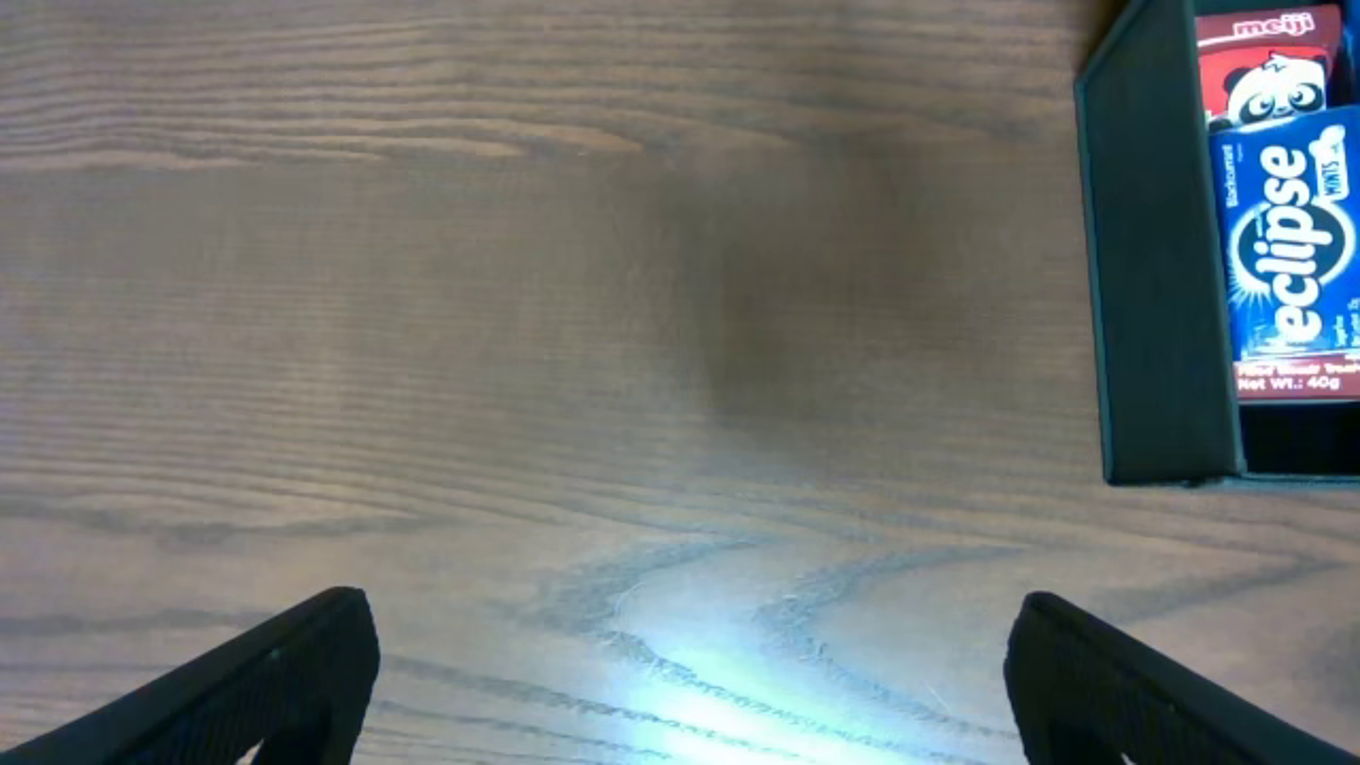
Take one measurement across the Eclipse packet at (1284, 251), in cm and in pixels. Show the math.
True span ≈ 9.0 cm
Endpoints: (1284, 122), (1284, 398)
Span in pixels = 398 - 122 = 276 px
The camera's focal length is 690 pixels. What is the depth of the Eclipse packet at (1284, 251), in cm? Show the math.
Depth = focal length · true span / span in pixels = 690 · 9.0 / 276 = 22.5 cm
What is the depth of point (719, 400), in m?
0.31
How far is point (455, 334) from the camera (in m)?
0.33
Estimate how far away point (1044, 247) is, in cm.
29.9
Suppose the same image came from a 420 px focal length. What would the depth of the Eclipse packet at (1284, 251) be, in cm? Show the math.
Depth = focal length · true span / span in pixels = 420 · 9.0 / 276 = 13.7 cm
